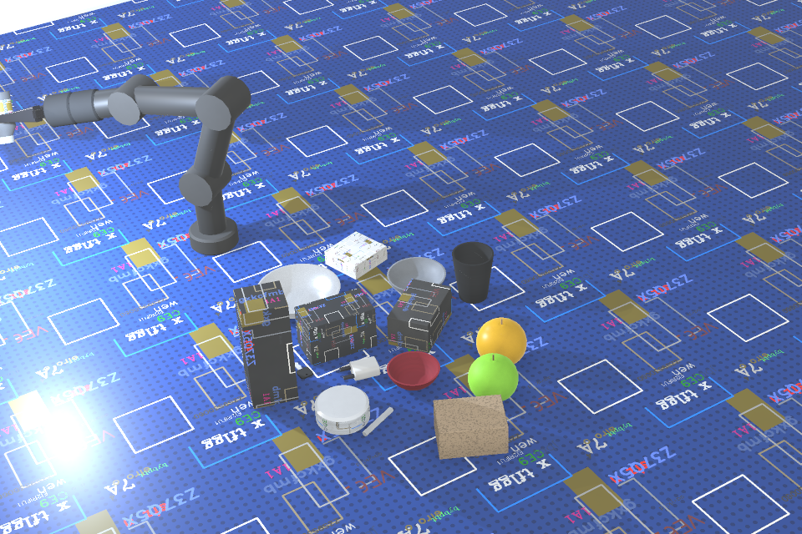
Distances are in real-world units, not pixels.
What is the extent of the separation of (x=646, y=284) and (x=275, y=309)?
2.310 ft

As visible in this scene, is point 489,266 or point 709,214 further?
point 709,214

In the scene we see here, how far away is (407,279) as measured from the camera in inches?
90.67

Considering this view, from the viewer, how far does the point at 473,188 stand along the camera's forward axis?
8.367ft

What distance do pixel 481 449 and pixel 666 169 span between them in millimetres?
903

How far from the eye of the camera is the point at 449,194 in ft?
8.320

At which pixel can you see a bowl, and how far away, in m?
[415,271], 2.316 m

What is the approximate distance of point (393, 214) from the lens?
2487 mm

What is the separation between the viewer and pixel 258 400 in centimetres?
203.4

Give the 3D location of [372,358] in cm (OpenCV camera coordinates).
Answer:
(-4.7, 15.0, 210.2)

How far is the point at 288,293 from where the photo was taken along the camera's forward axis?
2284mm

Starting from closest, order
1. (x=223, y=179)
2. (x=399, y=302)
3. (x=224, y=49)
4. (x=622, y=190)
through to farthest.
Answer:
(x=399, y=302) → (x=223, y=179) → (x=622, y=190) → (x=224, y=49)

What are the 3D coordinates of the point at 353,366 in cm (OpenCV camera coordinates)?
(-7.7, 16.2, 208.6)

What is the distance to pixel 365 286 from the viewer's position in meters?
2.298

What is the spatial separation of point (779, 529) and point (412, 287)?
72.6cm

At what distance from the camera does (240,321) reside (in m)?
1.965

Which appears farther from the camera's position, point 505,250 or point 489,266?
point 505,250

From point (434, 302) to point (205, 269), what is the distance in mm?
465
